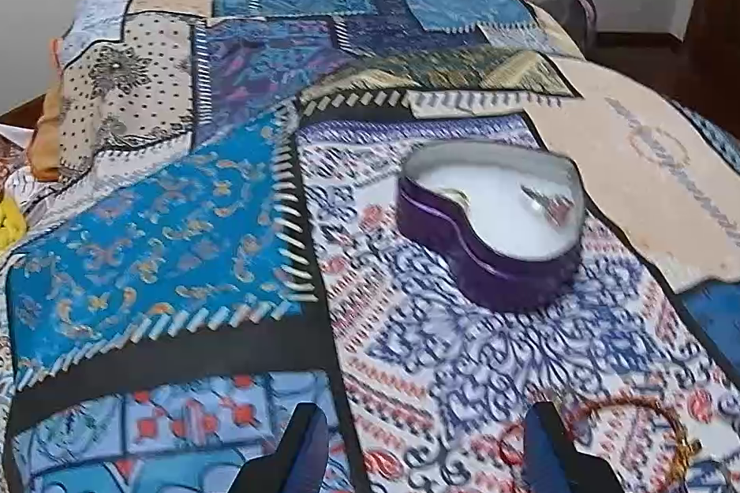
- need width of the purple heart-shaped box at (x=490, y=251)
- 92 mm
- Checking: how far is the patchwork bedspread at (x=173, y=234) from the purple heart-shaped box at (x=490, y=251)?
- 189 mm
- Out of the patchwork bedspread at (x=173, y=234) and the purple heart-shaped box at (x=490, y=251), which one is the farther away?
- the patchwork bedspread
